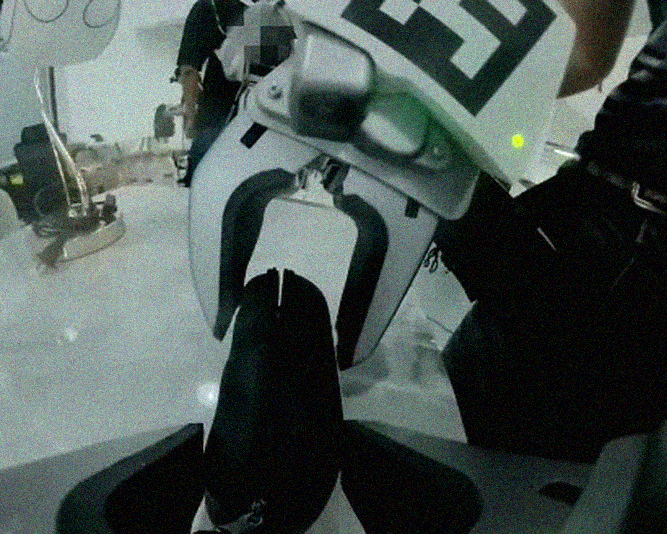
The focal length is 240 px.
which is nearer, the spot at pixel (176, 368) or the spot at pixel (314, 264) The spot at pixel (176, 368)
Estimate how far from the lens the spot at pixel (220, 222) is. 10.1 cm
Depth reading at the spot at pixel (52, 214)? 20.7 cm
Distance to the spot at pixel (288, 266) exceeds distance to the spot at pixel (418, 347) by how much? 6.8 cm
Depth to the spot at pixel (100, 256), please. 21.6 cm
